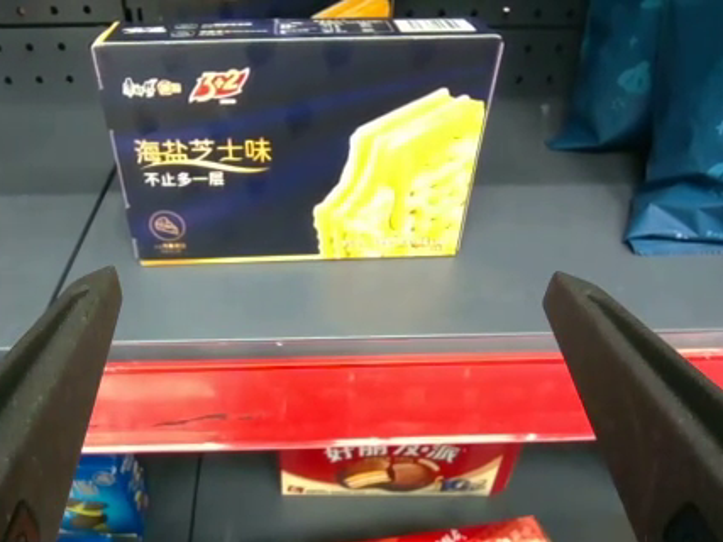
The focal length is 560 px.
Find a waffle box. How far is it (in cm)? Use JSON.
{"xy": [297, 124], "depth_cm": 30.1}
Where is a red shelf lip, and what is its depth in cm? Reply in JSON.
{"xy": [268, 403], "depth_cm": 29.7}
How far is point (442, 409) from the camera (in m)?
0.297
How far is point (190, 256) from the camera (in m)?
0.343
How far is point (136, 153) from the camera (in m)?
0.306
